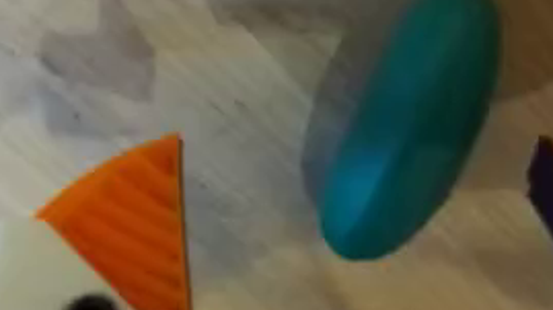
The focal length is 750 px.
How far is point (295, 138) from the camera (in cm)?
22.7
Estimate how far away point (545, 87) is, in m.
0.217
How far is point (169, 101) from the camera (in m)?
0.219
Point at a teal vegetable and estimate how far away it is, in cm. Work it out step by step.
Location: (410, 115)
Edge pixels: (360, 94), (472, 147)
Size in the image = √((472 - 360)² + (147 - 94)²) = 124 px
True size ≈ 3.2 cm
Distance = focal length × true size / size in the image = 750 × 3.2 / 124 = 19.4 cm
